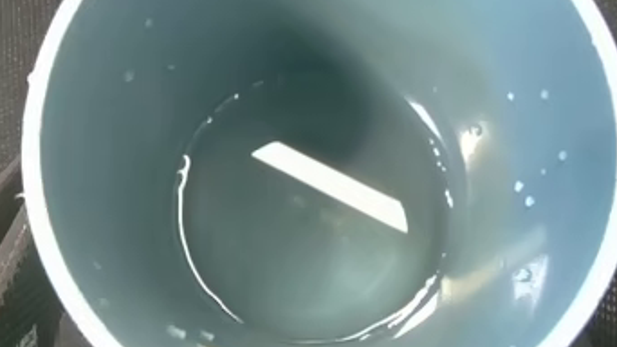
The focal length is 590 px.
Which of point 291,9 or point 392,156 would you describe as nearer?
point 291,9

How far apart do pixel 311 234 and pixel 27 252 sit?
76mm

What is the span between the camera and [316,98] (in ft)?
0.490

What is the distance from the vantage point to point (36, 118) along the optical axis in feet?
0.239

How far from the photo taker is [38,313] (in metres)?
0.089

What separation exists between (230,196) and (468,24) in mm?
74

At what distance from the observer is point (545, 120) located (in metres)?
0.095

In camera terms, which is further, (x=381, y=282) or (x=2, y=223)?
(x=381, y=282)

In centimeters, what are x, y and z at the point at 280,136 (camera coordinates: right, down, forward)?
(-0.7, -1.0, 15.3)

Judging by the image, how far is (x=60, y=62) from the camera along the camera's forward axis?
3.01 inches

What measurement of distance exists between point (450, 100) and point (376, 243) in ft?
0.137

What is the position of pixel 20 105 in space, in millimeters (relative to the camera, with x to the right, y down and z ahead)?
(-86, -20, 169)

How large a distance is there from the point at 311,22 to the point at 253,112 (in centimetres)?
3.5

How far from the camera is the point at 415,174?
5.77 inches

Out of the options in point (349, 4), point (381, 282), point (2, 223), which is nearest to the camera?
point (2, 223)

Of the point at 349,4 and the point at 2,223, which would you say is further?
the point at 349,4

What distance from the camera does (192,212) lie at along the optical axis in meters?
0.148

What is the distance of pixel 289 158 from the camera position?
152 mm

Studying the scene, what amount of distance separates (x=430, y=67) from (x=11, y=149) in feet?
0.397

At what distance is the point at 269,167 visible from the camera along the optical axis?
0.496ft

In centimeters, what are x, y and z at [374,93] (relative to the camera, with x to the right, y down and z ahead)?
(1.6, -2.0, 14.4)

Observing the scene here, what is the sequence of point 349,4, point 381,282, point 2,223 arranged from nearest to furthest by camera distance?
1. point 2,223
2. point 349,4
3. point 381,282
